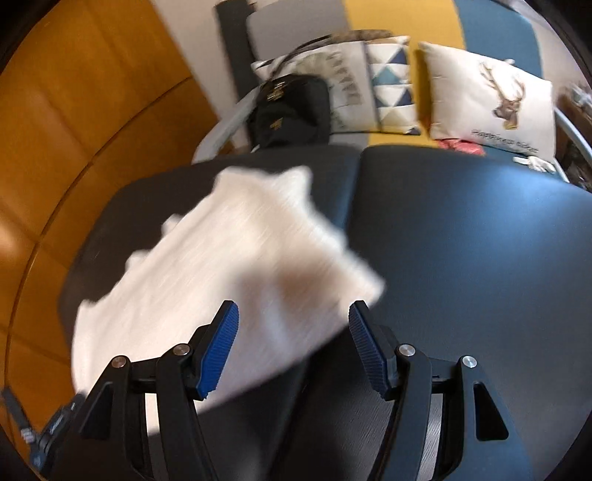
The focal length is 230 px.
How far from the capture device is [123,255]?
388mm

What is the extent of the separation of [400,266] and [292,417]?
0.171 m

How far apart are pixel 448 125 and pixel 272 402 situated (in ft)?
2.435

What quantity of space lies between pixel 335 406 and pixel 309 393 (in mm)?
25

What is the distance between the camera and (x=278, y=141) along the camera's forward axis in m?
0.630

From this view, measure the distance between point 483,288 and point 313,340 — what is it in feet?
0.553

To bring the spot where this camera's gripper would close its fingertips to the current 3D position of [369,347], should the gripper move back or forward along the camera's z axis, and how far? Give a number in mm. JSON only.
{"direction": "back", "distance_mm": 49}

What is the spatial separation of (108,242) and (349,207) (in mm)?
595

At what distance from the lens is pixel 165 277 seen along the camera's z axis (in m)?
0.241

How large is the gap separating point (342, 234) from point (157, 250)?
0.264 metres

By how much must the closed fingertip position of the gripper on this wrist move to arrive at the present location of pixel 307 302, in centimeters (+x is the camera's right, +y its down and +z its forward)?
(1.1, 0.9, 5.0)

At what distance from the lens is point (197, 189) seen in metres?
0.396

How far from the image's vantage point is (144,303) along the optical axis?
232 millimetres

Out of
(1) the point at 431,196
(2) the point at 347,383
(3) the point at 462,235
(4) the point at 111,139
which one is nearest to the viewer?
(2) the point at 347,383

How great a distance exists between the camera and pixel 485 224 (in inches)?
7.31

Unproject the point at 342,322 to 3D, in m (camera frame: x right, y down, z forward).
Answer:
(0.040, 0.061, 0.171)

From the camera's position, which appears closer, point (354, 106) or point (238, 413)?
point (238, 413)

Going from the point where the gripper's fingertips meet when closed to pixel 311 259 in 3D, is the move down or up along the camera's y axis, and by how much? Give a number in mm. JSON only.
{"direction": "up", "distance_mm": 25}

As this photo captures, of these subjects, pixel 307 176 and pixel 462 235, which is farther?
pixel 307 176

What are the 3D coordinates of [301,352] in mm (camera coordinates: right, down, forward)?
(8, 88, 173)

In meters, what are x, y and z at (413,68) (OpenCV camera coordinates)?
(0.368, -0.535, 0.455)

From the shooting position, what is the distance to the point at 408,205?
23.3 cm

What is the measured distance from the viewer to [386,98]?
0.504 metres

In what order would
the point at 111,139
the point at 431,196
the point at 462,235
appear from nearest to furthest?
1. the point at 462,235
2. the point at 431,196
3. the point at 111,139

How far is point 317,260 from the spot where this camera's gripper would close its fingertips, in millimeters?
63

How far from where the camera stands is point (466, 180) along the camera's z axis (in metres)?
0.222

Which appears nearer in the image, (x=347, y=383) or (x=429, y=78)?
(x=347, y=383)
